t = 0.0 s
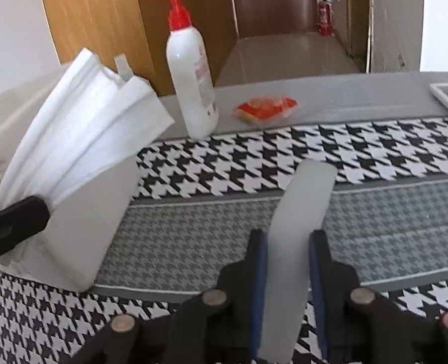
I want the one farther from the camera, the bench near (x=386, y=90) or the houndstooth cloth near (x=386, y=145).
the bench
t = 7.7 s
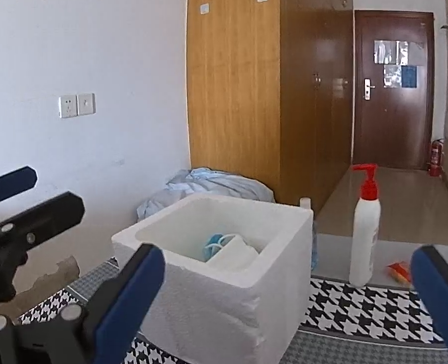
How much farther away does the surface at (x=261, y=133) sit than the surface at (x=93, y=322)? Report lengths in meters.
about 1.495 metres
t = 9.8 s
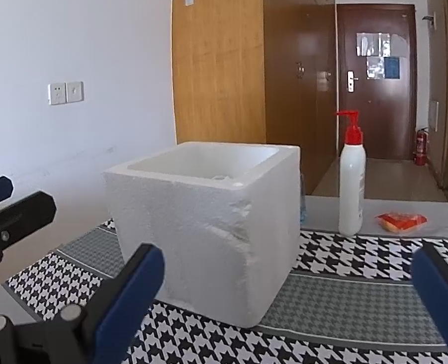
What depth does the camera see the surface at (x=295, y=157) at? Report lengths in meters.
about 0.360 metres
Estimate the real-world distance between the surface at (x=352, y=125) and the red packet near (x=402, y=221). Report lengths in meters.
about 0.177 metres
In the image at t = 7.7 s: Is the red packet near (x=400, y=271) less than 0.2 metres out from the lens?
no
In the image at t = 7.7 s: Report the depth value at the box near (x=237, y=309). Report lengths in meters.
about 0.245 metres
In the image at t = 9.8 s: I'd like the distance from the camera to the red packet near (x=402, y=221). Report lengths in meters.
about 0.426 metres
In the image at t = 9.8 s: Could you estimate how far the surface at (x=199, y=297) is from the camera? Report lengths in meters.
about 0.310 metres
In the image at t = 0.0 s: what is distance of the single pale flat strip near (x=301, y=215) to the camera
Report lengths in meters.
about 0.134 metres
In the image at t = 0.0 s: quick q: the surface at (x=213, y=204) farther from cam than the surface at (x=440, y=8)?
no
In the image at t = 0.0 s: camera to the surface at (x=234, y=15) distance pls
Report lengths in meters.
about 3.362 metres
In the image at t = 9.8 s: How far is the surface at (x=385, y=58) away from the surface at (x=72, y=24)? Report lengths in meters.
about 3.464 metres
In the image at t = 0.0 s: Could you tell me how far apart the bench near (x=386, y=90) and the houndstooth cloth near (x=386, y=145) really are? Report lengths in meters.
about 0.159 metres
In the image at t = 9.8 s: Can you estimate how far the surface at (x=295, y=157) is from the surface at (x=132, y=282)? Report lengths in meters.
about 0.298 metres
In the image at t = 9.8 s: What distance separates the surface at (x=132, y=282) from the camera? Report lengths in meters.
about 0.093 metres
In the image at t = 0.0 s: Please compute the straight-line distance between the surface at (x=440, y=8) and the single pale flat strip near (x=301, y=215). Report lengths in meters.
about 1.338 metres
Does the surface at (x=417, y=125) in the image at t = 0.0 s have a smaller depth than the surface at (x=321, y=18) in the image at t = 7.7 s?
yes
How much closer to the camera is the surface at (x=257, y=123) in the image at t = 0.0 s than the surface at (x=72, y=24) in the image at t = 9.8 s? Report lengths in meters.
0.676 metres
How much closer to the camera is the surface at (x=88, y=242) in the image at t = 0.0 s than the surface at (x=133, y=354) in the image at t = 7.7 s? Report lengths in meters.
0.084 metres
